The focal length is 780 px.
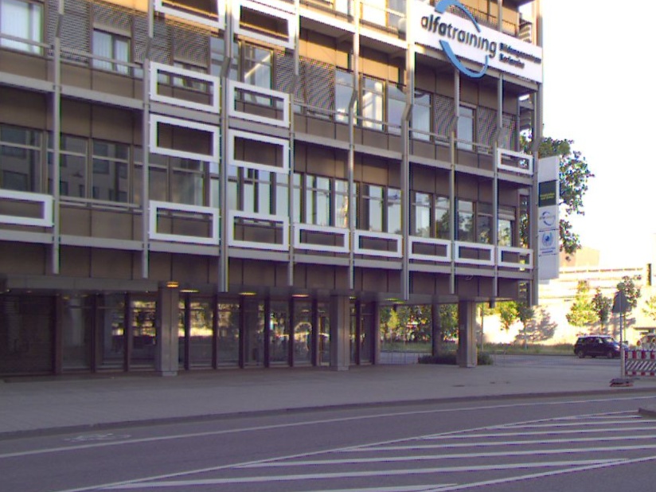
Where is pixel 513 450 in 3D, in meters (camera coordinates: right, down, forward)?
(2.18, 2.30, 8.90)

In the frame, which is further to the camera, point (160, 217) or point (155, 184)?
point (155, 184)

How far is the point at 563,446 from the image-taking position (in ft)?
30.2

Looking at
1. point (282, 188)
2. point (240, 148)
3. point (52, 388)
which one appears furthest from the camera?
point (282, 188)

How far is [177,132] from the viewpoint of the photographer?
26.2 m

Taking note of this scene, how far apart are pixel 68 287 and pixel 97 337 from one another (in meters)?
7.12

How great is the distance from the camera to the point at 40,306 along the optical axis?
3356 cm

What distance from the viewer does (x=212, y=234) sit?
2539 centimetres

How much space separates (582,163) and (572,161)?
1.01 m

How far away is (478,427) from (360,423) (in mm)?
2074

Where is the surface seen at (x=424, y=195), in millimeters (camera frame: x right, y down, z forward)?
(4036, -1997, 32518)

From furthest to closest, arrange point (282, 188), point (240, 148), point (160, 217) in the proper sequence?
point (282, 188)
point (240, 148)
point (160, 217)

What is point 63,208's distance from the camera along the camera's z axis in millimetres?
24028

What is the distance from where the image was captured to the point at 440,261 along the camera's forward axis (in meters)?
31.0

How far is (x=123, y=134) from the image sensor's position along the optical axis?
82.6 feet

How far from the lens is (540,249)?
3349 cm

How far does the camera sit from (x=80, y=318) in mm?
34463

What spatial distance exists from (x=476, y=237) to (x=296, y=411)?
18761 mm

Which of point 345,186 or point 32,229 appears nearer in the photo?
point 32,229

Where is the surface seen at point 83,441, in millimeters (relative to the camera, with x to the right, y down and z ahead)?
(-3324, 2590, 11088)

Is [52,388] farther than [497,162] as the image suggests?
No

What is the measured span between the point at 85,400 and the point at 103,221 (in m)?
8.11

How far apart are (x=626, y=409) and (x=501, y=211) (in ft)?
70.8
